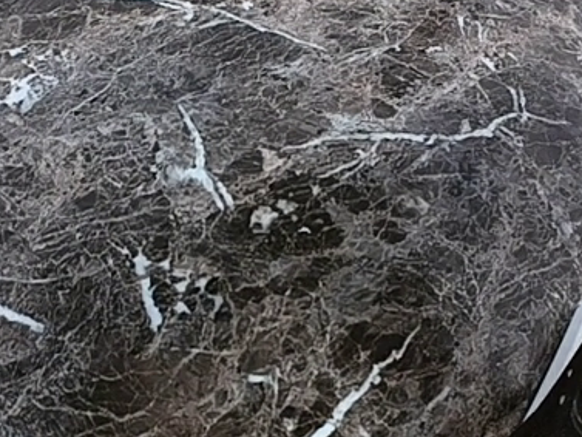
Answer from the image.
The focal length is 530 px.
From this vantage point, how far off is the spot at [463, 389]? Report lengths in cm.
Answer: 25.6 centimetres, roughly.
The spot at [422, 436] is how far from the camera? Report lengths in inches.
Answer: Somewhere near 9.5 inches.
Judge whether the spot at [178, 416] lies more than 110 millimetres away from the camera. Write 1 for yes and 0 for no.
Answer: 1
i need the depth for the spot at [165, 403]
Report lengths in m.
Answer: It's about 0.223 metres away.
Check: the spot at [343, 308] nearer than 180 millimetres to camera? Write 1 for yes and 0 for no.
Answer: 0
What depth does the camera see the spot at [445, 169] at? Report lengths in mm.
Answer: 315 millimetres or so.
